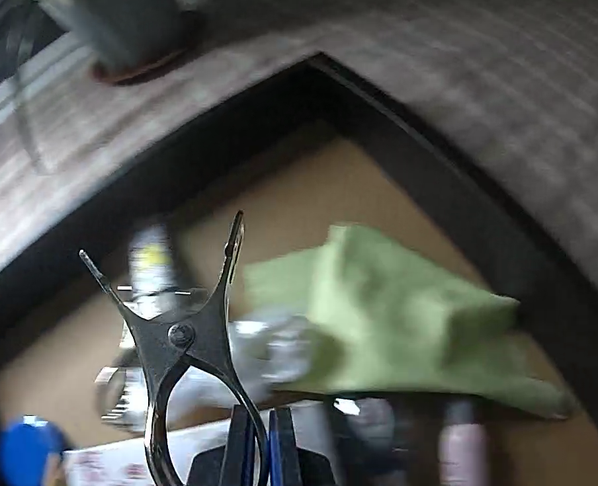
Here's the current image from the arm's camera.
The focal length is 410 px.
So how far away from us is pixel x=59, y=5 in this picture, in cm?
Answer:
25.6 centimetres.
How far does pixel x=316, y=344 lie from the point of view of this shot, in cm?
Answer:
17.2 centimetres.
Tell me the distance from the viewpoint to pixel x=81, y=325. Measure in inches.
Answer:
8.6 inches.
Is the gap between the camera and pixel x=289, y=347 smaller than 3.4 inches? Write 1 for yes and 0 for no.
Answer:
0
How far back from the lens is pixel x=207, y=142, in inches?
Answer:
9.2 inches.
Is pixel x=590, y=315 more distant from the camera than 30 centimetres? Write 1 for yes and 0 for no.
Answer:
0
